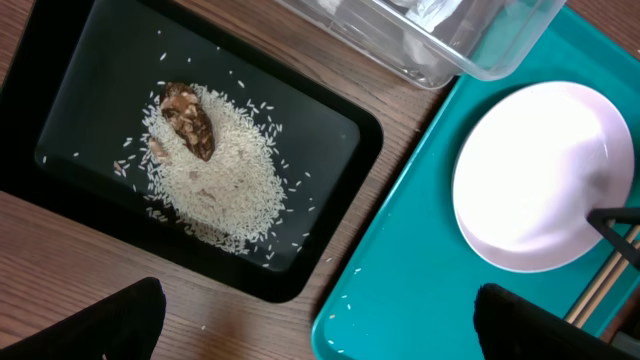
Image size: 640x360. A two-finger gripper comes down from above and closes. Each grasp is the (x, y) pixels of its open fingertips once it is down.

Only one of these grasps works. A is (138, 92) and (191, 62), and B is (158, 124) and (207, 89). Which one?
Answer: B

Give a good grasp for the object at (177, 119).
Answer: [[167, 136], [218, 106]]

